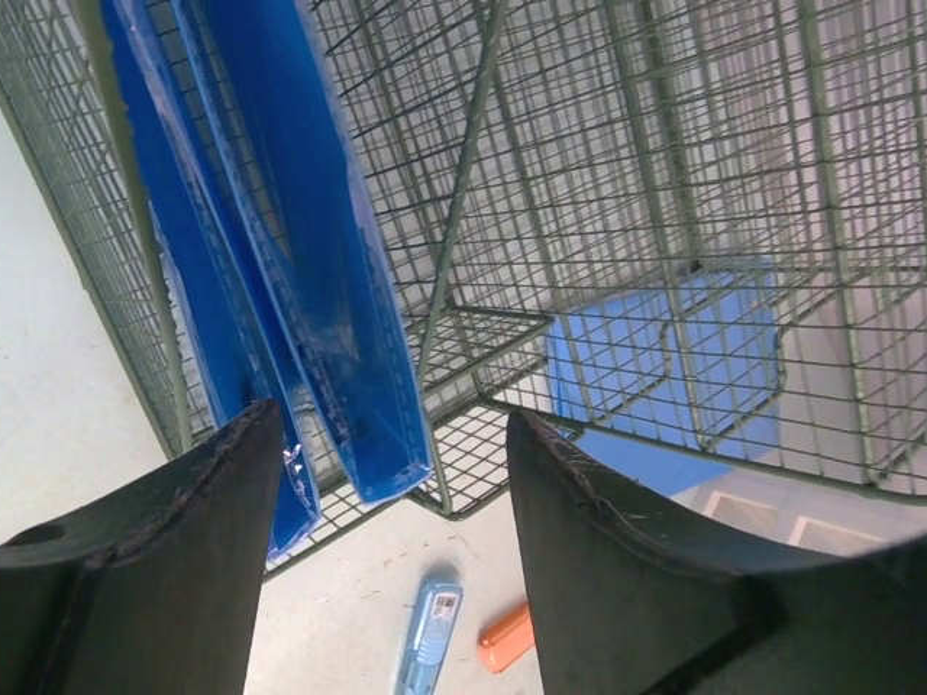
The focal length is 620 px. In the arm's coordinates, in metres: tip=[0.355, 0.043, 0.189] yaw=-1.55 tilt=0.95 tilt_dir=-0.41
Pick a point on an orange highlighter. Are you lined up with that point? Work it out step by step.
Orange highlighter: pixel (509, 637)
Going straight down, the gripper lands at: (384, 422)
Error right in the picture ≈ 0.180 m
Error up in the picture ≈ -0.180 m
Picture right, in the arm's axes = (cos(yaw), sin(yaw)) = (cos(-1.55), sin(-1.55)) = (0.021, -1.000)
Picture up, in the arm's axes = (-sin(yaw), cos(yaw)) = (1.000, 0.021)
Move = error right × picture right + error up × picture up = 0.180 × (0.021, -1.000) + (-0.180) × (1.000, 0.021) = (-0.176, -0.184) m
Goal = tip + move = (0.355, 0.043) + (-0.176, -0.184) = (0.179, -0.141) m
Distance to move = √((-0.176)² + (-0.184)²) = 0.255 m
Lined up (within 0.02 m)? 0.255 ≥ 0.02, so no
